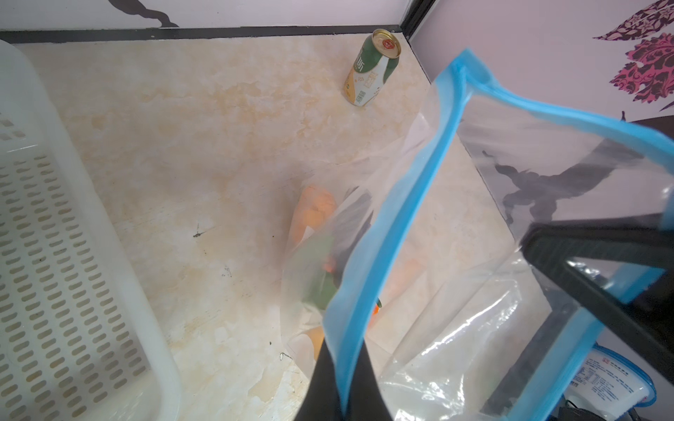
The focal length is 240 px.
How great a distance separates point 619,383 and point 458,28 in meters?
0.715

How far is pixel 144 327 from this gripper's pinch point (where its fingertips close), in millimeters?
180

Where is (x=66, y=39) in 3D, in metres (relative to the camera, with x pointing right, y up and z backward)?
(-0.376, 0.205, -0.321)

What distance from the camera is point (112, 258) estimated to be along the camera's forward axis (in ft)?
0.615

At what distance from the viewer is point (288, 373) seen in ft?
0.970

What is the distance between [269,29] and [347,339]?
1.798 feet

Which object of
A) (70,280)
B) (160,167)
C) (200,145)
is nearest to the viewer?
(70,280)

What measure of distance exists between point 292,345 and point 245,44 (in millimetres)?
460

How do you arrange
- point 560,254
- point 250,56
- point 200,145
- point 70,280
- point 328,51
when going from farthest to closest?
1. point 328,51
2. point 250,56
3. point 200,145
4. point 70,280
5. point 560,254

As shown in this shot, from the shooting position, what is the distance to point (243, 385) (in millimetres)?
276

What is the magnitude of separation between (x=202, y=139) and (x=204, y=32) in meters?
0.206

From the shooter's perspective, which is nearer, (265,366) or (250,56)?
(265,366)

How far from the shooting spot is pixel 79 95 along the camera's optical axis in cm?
29.9

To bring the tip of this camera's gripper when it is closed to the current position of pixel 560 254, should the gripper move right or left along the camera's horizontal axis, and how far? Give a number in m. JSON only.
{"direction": "right", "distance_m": 0.100}

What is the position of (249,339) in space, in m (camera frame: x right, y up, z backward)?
(-0.113, -0.162, -0.291)

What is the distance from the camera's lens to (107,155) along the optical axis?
0.292 metres

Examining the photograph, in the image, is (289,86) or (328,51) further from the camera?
(328,51)

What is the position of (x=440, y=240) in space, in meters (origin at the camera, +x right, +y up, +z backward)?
(0.191, -0.073, -0.450)

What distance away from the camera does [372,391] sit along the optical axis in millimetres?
61

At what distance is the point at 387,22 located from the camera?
24.56 inches

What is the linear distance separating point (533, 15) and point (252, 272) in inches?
25.65

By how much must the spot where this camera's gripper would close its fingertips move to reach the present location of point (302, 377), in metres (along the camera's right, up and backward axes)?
(-0.049, -0.161, -0.206)

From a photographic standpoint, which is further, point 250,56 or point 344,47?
point 344,47

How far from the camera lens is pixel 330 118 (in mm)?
438

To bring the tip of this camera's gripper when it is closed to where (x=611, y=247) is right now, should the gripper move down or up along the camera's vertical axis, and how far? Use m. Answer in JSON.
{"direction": "up", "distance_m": 0.033}

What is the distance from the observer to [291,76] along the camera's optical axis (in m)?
0.434

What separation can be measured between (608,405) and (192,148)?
759mm
